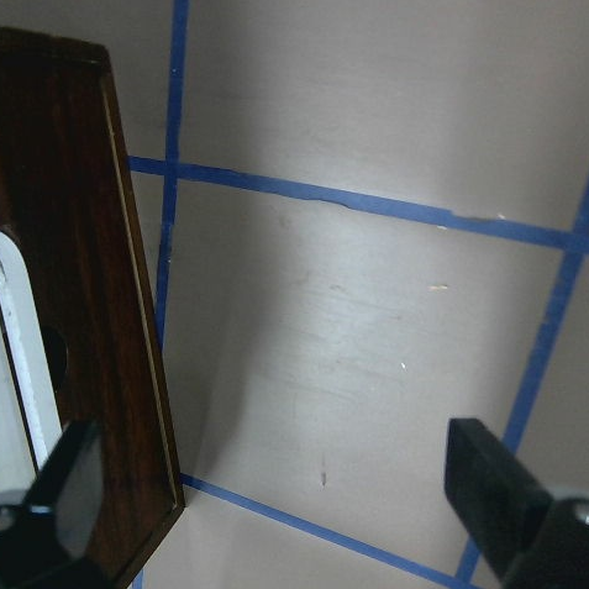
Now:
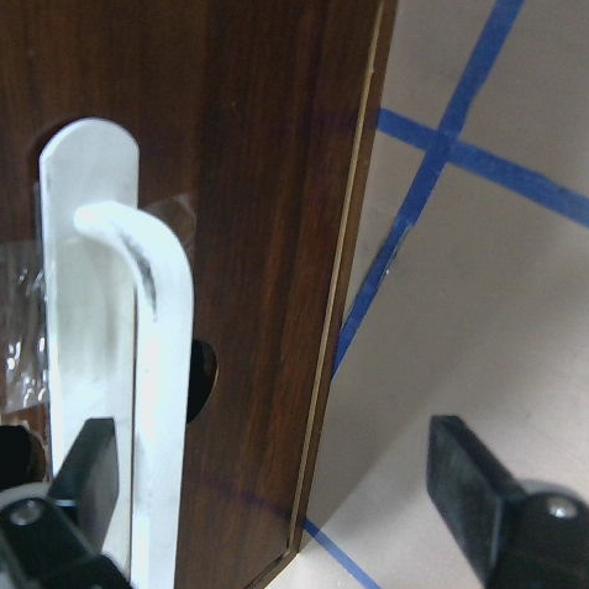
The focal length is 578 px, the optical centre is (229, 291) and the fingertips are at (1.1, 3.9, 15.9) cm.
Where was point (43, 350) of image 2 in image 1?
out of view
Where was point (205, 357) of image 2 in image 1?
[55, 340]
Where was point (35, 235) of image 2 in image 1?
out of view
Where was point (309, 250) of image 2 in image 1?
[109, 256]
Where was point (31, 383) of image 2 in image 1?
out of view
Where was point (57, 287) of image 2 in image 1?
out of view
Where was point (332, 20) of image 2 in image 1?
[74, 107]
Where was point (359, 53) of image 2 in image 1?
[100, 124]
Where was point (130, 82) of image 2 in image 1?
out of view
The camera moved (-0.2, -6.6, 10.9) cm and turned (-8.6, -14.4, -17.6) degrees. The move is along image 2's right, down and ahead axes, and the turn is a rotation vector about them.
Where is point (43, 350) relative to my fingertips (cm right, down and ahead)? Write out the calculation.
Same point in image 1: out of view, so can't triangulate
Estimated depth ≈ 15.8 cm
Right of the camera = (x - centre x) × depth / focal length = (43 - 229) × 15.8 / 578 = -5.1 cm
Down from the camera = (y - centre y) × depth / focal length = (350 - 291) × 15.8 / 578 = 1.6 cm
From the fingertips = (right, down, depth) - fingertips = (-5.1, 1.6, 15.8) - (1.1, 3.9, 15.9) = (-6.2, -2.3, -0.1) cm
Would the fingertips close on that exact spot? no
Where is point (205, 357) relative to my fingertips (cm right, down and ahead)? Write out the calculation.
Same point in image 1: (55, 340)
Lens distortion: small
Corrected for the turn = (55, 340) rotated by (8.6, 14.4, 17.6) degrees = (210, 223)
Disparity in y = 223 - 357 = -134 px
Pixels from centre = 223 - 291 = -68 px
Depth = (focal length × move down - pixels from centre × move ahead) / disparity = (578 × (-6.6) - (-68) × 10.9) / (-134) = (-3814.8 - (-741.2)) / (-134) = -3073.6 / (-134) = 22.9 cm
Right of the camera = (x - centre x) × depth / focal length = (205 - 229) × 22.9 / 578 = -1.0 cm
Down from the camera = (y - centre y) × depth / focal length = (357 - 291) × 22.9 / 578 = 2.6 cm
From the fingertips = (right, down, depth) - fingertips = (-1.0, 2.6, 22.9) - (1.1, 3.9, 15.9) = (-2.1, -1.3, 7.0) cm
Would the fingertips close on that exact spot? no
